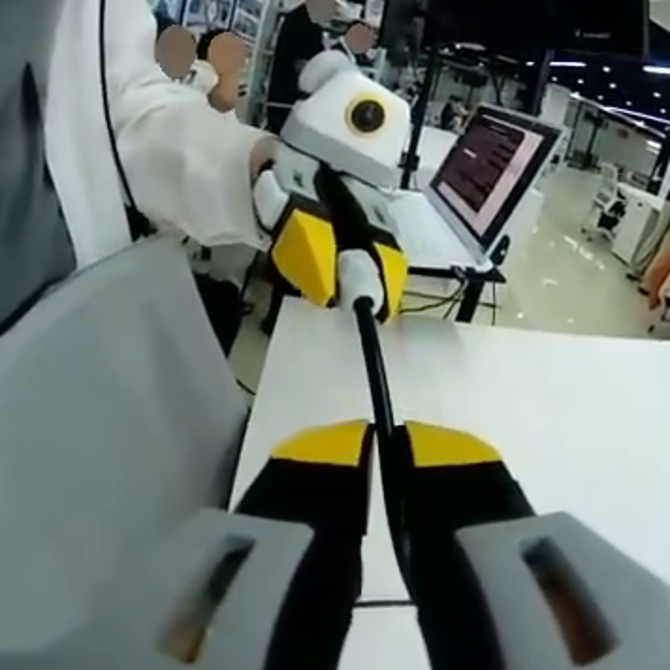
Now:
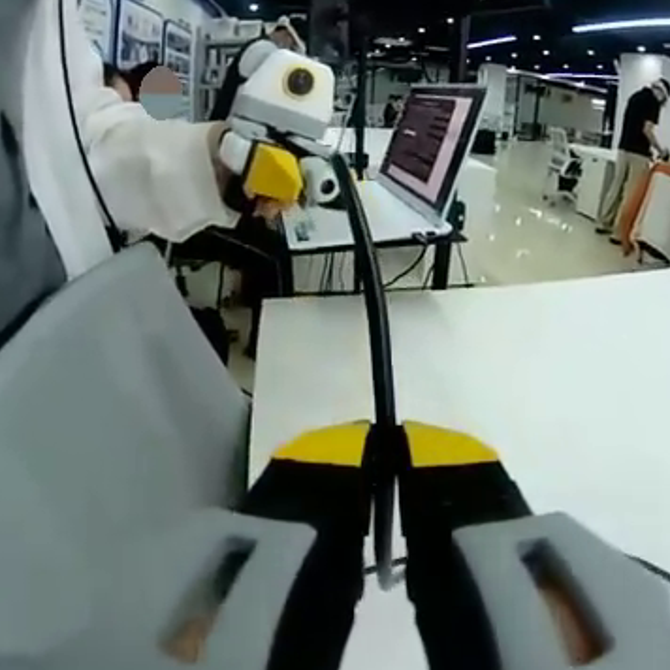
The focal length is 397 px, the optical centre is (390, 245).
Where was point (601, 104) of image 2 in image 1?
[656, 147]
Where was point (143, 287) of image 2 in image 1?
[159, 280]
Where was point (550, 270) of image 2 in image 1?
[574, 306]
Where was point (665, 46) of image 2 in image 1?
out of view
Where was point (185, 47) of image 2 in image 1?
[256, 10]
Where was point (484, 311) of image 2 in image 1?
[504, 353]
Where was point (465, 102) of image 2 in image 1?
[535, 138]
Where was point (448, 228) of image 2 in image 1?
[489, 266]
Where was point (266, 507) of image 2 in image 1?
on the gripper
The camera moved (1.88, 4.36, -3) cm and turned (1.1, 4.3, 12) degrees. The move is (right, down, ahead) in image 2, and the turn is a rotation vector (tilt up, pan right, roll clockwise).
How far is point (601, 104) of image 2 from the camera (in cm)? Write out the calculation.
In image 1: (656, 147)
Lens distortion: too large to triangulate
Depth ≈ 503.6 cm
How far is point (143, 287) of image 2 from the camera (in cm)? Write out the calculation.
In image 1: (159, 280)
Lens distortion: too large to triangulate
Depth ≈ 33.1 cm
